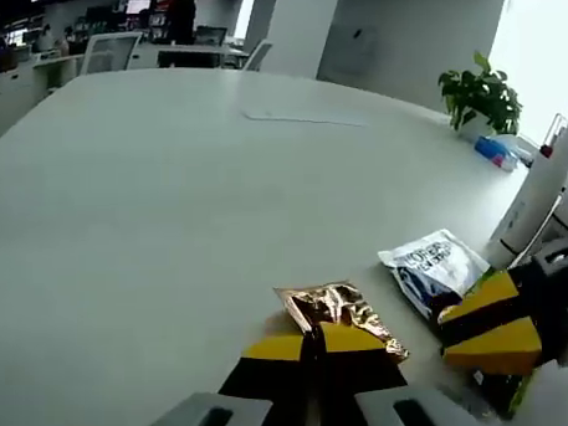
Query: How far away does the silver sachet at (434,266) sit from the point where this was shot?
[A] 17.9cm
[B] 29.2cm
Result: A
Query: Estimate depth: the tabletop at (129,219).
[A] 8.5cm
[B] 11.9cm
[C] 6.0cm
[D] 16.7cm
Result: D
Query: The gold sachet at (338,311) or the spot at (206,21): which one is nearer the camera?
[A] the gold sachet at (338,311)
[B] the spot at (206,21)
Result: A
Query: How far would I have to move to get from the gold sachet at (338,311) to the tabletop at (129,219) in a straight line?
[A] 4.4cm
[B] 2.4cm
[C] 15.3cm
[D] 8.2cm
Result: C
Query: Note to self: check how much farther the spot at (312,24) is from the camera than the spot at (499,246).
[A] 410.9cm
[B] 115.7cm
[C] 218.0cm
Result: C
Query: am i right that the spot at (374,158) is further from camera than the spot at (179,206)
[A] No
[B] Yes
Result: B
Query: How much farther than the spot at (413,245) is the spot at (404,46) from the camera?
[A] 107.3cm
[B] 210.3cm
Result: B
